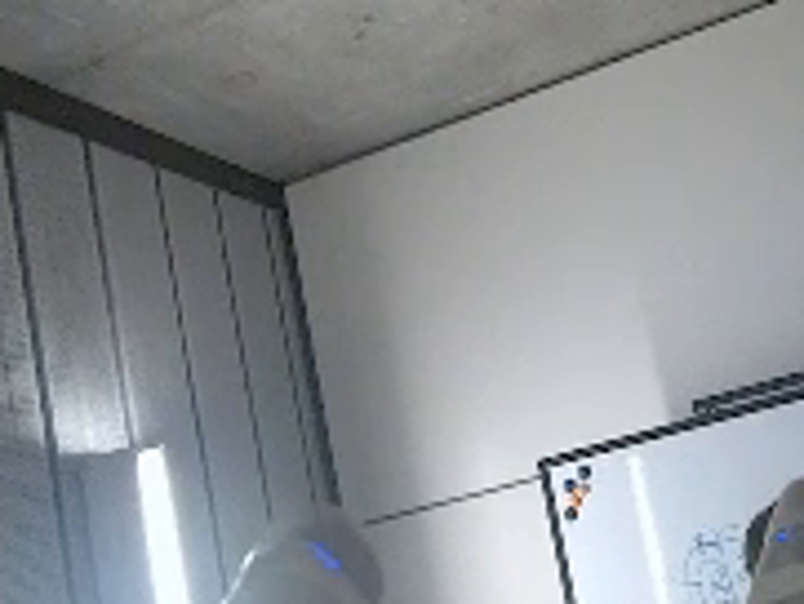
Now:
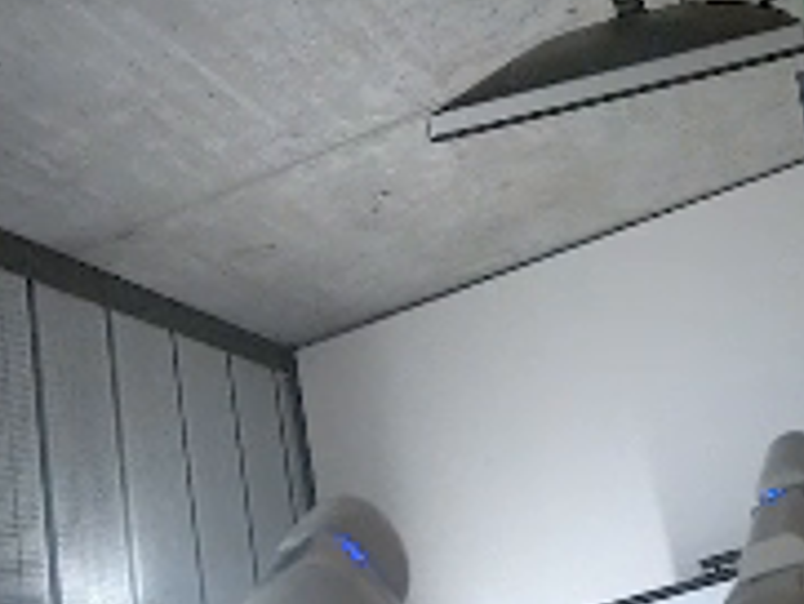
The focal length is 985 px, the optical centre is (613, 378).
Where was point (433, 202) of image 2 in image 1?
[420, 26]
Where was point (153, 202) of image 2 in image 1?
[123, 25]
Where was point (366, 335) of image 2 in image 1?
[355, 170]
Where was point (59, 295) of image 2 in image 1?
[34, 125]
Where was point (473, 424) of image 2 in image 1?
[466, 263]
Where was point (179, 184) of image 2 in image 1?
[150, 5]
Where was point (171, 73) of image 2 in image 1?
out of view
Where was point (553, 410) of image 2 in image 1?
[547, 250]
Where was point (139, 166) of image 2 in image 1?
out of view
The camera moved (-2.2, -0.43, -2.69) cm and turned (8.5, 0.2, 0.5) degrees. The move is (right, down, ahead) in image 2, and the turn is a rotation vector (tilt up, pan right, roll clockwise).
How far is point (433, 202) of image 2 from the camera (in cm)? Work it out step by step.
Match in image 1: (420, 26)
Lens distortion: small, but non-square pixels can throw off triangulation
Estimated depth ≈ 212.0 cm
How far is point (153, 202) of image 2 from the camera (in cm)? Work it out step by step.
Match in image 1: (123, 25)
Lens distortion: small, but non-square pixels can throw off triangulation
Estimated depth ≈ 186.7 cm
